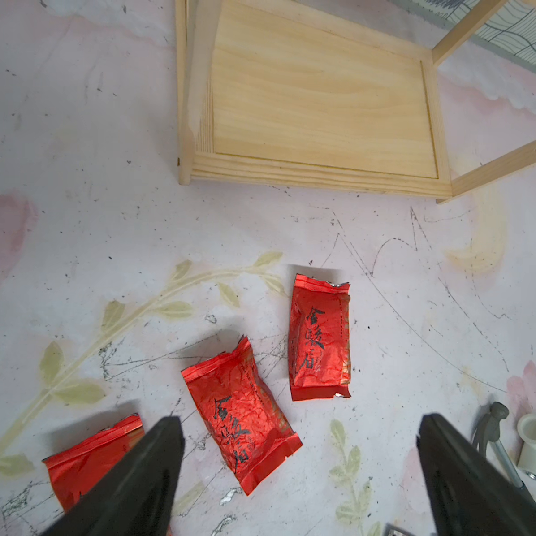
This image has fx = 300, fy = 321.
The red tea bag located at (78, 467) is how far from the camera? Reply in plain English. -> Estimated at 7.6 inches.
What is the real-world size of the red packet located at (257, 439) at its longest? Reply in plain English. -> It measures roughly 3.7 inches.
